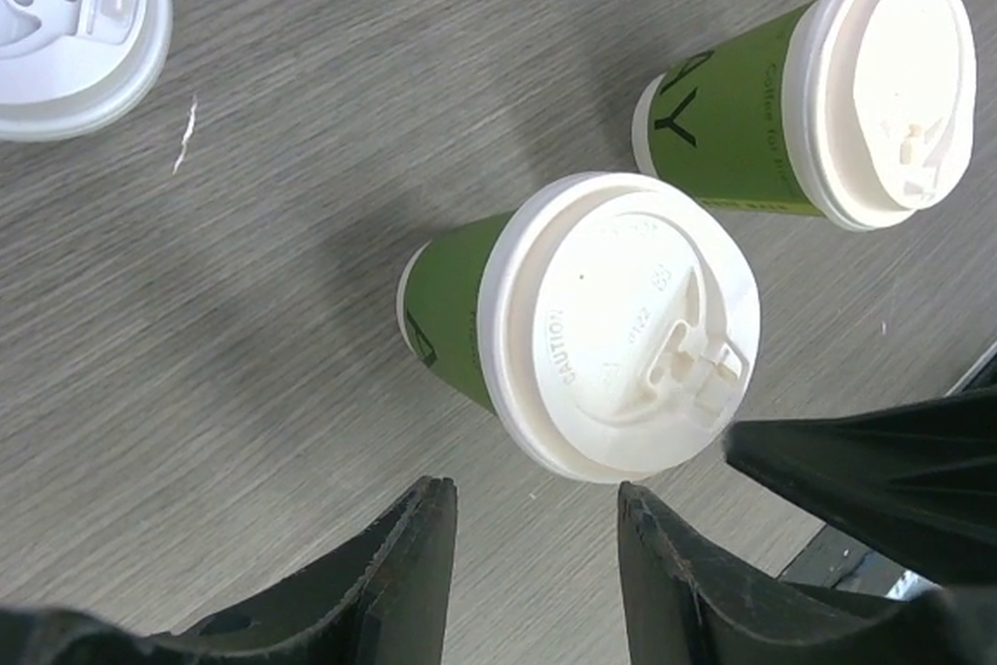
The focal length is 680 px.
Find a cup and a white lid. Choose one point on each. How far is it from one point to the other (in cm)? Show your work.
Cup: pixel (594, 312), depth ≈ 17.8 cm
White lid: pixel (80, 52), depth ≈ 18.8 cm
Gap across the image ≈ 16.1 cm
Depth gap = 18.8 − 17.8 = 1.0 cm
Straight-line distance = √(gap across the image² + depth gap²) = √(16.1² + 1.0²) = 16.1 cm
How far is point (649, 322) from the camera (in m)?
0.19
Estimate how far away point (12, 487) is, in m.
0.22
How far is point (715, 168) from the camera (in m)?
0.28
